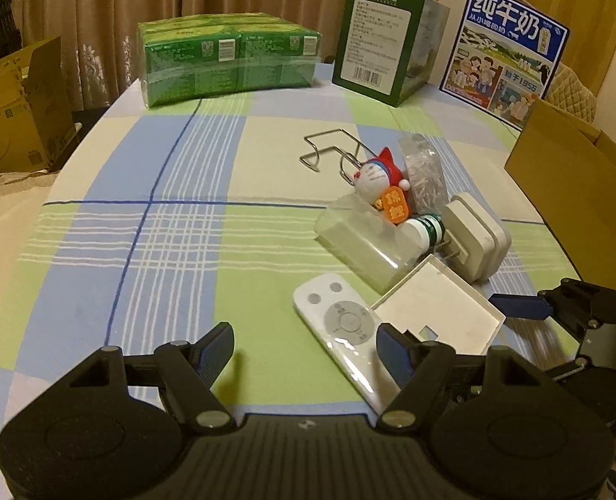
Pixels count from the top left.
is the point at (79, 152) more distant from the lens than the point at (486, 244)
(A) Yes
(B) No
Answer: A
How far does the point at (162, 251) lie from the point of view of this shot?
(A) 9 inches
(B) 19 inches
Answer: A
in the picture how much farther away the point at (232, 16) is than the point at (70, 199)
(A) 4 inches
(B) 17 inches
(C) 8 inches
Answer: C
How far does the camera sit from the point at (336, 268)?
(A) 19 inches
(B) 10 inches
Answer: B
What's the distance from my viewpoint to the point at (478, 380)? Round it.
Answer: 3 inches.
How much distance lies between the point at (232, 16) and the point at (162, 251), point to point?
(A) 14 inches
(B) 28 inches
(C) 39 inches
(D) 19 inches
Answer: D
